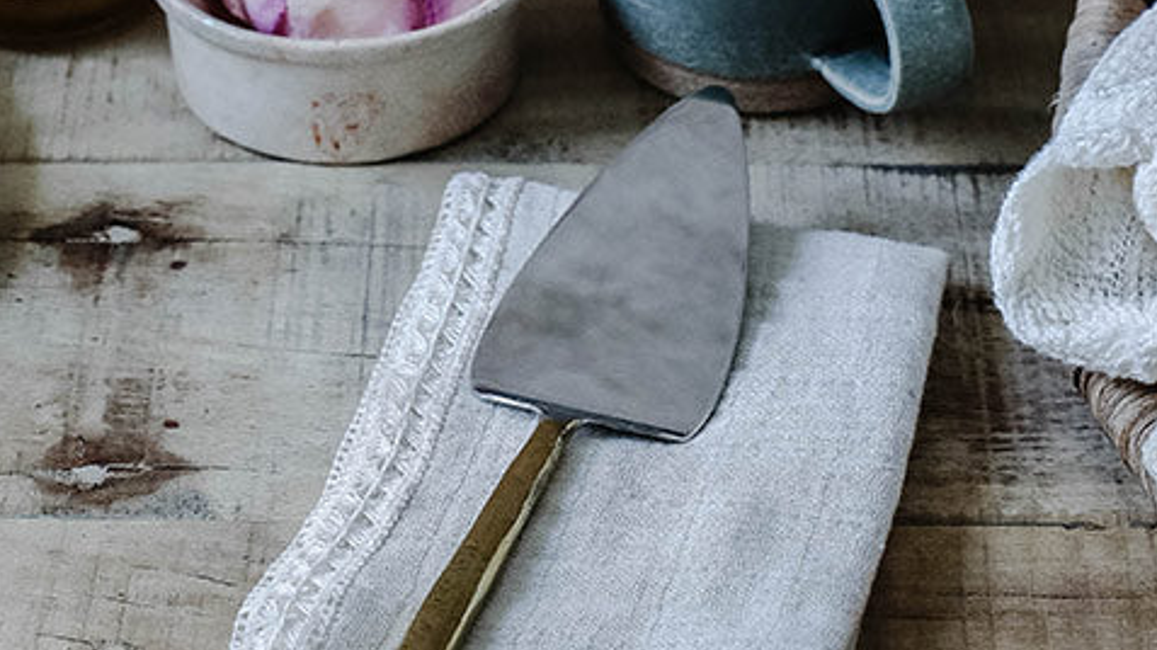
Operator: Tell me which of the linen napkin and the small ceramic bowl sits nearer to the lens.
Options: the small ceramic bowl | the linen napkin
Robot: the linen napkin
